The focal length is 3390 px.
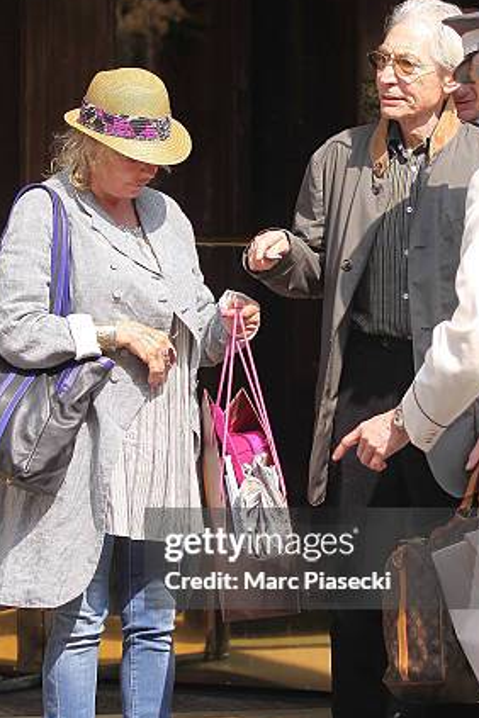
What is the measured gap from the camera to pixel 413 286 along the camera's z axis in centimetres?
768

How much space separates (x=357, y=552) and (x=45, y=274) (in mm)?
1598

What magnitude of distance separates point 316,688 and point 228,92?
1909mm

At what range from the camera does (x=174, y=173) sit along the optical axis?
35.5ft

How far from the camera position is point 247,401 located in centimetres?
793

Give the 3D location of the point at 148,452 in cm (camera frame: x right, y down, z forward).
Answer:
(-21, 21, 770)

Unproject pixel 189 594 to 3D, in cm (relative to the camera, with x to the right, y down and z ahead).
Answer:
(-15, 70, 997)

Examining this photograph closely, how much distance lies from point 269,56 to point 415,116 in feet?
9.67

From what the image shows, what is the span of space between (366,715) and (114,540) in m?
0.75

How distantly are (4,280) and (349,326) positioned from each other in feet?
3.08

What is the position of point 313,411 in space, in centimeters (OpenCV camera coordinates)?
(24, 17, 1082)

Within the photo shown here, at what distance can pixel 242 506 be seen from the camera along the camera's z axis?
7.63 metres

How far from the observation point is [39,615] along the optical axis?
1059 cm

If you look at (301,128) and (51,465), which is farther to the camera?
(301,128)

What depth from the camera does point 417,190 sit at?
7839 mm

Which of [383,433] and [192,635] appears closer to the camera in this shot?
[383,433]

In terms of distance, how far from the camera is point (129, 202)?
7918 mm

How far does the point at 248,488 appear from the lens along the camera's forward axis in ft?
25.2

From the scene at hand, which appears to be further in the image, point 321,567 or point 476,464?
point 321,567

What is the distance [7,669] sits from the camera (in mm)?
10623

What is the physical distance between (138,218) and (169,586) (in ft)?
2.84
